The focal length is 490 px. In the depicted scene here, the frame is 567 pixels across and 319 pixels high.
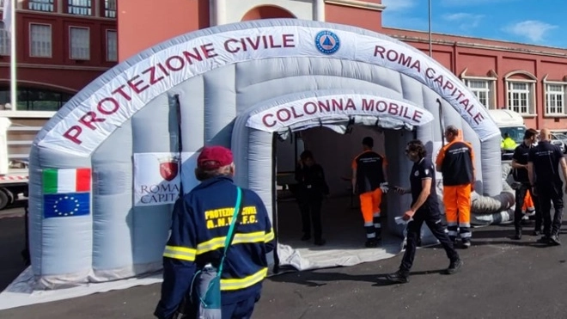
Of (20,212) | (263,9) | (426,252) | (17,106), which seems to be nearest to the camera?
(426,252)

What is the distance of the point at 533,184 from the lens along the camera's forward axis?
285 inches

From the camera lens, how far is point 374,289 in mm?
5523

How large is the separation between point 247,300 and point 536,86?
1565 inches

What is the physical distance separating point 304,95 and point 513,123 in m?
18.2

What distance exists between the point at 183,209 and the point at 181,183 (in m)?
3.63

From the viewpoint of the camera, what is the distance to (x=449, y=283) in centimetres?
562

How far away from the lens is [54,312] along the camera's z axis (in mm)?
5141

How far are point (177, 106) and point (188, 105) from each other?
143 millimetres

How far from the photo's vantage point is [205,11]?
20.7 metres

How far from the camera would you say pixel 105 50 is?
31.0m

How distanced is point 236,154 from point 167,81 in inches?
49.9

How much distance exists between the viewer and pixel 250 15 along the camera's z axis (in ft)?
71.3

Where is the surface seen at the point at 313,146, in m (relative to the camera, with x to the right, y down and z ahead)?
(0.77, -0.34, 12.89)

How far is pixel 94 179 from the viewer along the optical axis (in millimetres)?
5949

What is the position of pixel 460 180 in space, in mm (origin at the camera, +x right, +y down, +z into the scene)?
(2397, 290, 6680)

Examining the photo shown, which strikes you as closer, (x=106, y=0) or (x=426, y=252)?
(x=426, y=252)

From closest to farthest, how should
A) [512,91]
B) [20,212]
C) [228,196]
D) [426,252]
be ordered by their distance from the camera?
[228,196] < [426,252] < [20,212] < [512,91]

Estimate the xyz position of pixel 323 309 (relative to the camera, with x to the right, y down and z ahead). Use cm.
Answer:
(40, 151, 496)

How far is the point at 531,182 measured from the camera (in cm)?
729

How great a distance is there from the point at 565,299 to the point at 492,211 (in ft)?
11.4

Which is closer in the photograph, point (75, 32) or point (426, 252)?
point (426, 252)

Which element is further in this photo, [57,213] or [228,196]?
[57,213]
